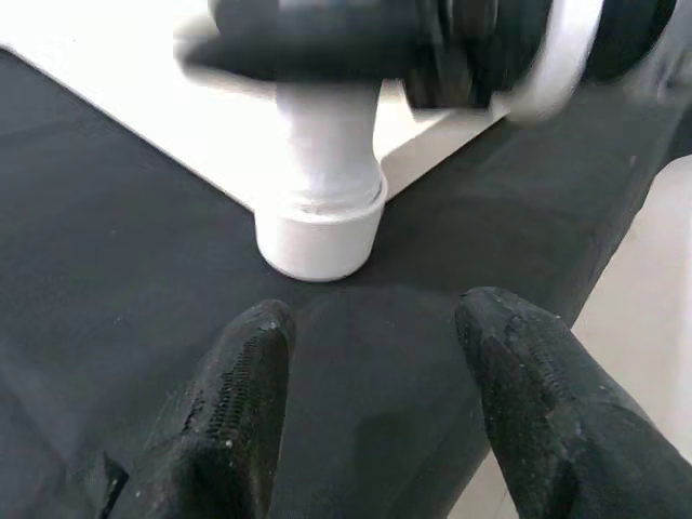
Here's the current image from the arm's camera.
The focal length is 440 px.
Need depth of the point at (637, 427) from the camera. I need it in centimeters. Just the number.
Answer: 5.8
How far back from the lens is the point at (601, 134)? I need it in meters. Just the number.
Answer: 0.384
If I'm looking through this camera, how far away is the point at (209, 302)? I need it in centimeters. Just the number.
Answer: 19.5
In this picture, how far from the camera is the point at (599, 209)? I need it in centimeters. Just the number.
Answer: 29.9
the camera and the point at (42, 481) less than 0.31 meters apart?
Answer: Yes
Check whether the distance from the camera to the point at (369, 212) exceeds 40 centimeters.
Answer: No
